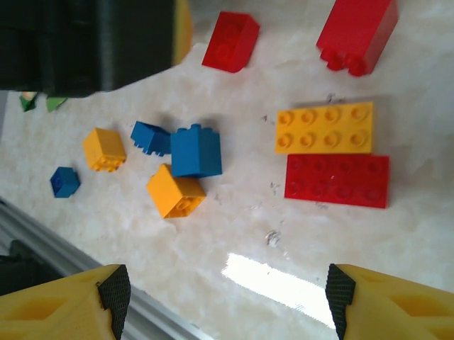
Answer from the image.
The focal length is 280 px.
Someone behind the camera has a finger on the blue brick at <65, 183>. Should I tell them to slide it left or right to reach the blue lego at <196, 145>? right
From the camera's angle, does the blue lego at <196, 145> head right if it's pushed away from the blue brick at <65, 183>? yes
